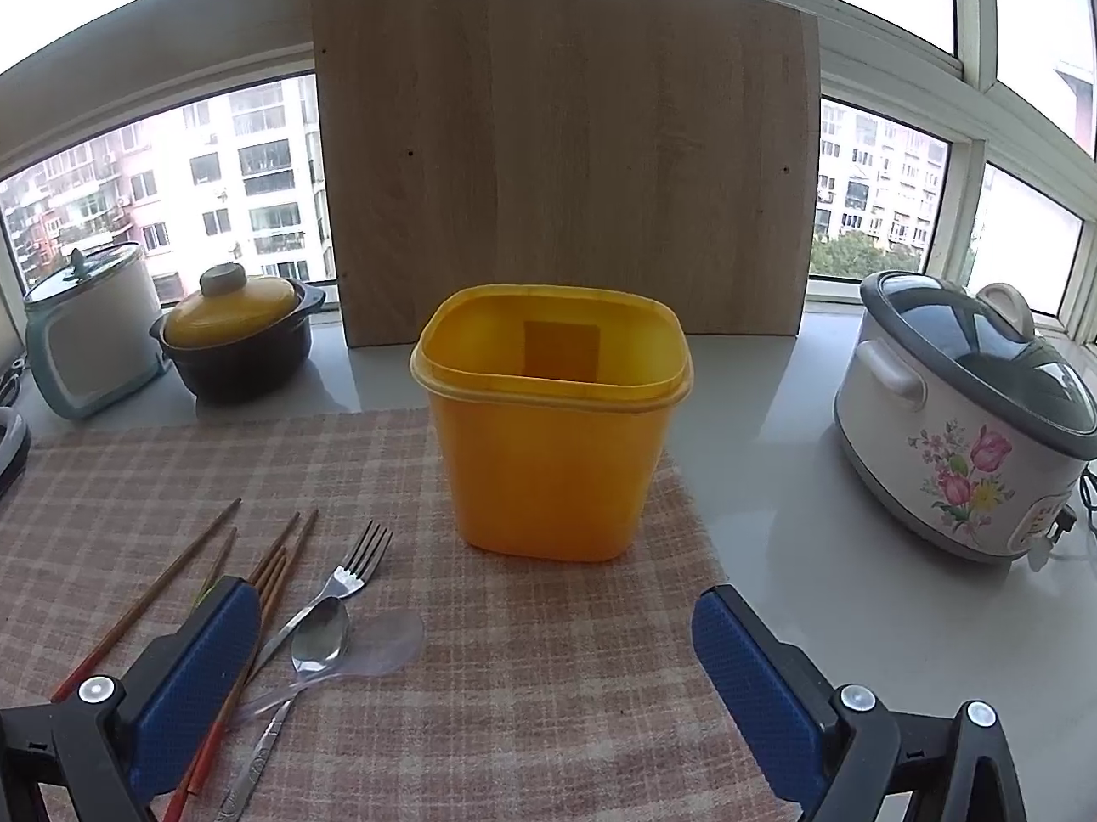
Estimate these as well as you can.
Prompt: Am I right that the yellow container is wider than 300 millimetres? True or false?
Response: false

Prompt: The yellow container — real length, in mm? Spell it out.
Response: one hundred seventy-two millimetres

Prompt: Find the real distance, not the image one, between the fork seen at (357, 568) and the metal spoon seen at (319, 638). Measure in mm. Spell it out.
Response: fifty-six millimetres

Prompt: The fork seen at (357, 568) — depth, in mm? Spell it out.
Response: three hundred twenty-nine millimetres

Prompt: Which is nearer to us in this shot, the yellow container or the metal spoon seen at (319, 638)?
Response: the yellow container

